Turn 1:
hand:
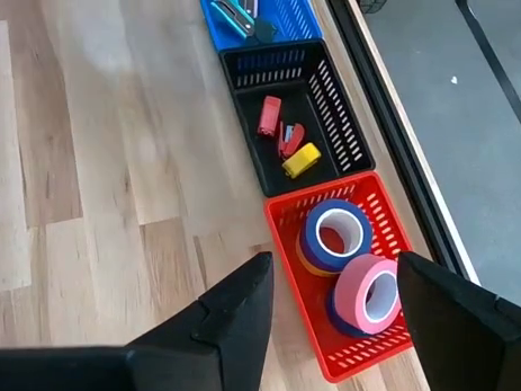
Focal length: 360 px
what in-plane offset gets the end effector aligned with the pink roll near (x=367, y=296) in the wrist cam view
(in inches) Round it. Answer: Right by 2 in, down by 5 in.
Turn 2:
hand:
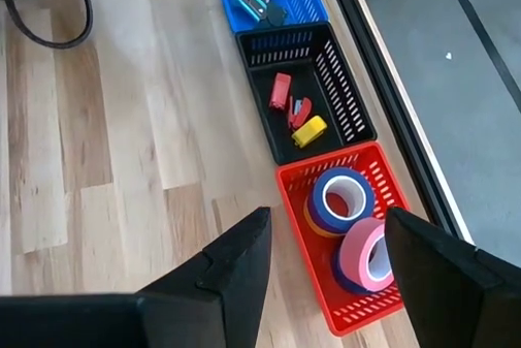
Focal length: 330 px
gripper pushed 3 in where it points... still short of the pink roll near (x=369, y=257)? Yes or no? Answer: Yes.
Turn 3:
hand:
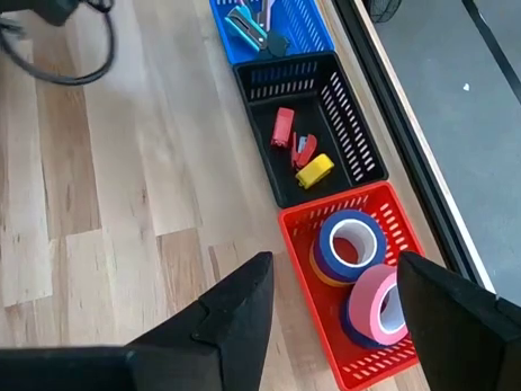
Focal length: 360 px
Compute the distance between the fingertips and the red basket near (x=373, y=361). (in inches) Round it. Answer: About 9 in.
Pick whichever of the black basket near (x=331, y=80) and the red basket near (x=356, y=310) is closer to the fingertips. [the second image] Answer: The red basket.
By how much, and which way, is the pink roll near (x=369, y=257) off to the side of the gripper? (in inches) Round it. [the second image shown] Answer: Right by 2 in.
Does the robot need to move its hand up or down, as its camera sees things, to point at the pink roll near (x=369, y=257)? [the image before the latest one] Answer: Down.
